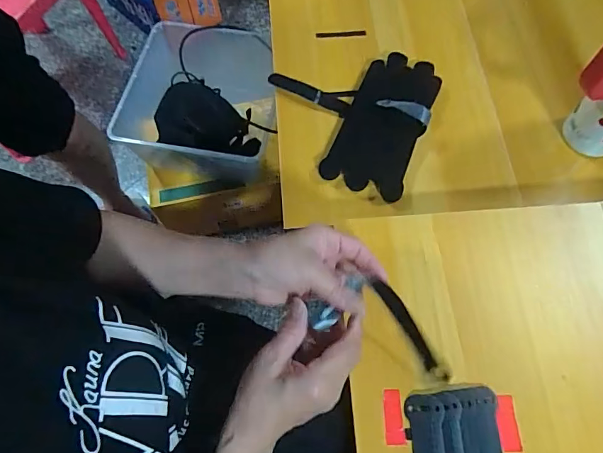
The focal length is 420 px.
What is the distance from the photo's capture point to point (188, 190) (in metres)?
0.915

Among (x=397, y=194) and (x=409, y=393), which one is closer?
(x=409, y=393)

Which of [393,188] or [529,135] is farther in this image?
[529,135]

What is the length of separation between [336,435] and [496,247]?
276 mm

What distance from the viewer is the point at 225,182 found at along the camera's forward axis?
35.78 inches

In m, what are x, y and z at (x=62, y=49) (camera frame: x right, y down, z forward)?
(-0.773, -0.574, 1.356)

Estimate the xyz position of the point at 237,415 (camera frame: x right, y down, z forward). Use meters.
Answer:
(-0.052, 0.153, 0.341)

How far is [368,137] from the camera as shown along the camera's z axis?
0.565 meters

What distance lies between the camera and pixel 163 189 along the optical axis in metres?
0.902

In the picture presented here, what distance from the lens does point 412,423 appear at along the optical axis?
15.75 inches

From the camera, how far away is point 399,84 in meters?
0.597

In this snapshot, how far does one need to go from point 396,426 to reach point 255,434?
14.2 cm

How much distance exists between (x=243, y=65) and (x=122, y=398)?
809 millimetres

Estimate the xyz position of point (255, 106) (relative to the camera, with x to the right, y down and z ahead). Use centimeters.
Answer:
(-10.6, -27.6, 97.7)

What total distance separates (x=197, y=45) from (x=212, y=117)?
21.6 centimetres

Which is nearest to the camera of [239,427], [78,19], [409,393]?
[239,427]

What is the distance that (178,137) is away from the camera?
791 millimetres

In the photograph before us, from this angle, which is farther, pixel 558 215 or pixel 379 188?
pixel 379 188

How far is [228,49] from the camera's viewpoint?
92.0cm

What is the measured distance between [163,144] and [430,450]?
25.15 inches

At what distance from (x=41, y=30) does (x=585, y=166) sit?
1543 millimetres

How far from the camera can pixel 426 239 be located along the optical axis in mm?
467

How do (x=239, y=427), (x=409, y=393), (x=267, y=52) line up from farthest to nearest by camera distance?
(x=267, y=52) → (x=409, y=393) → (x=239, y=427)
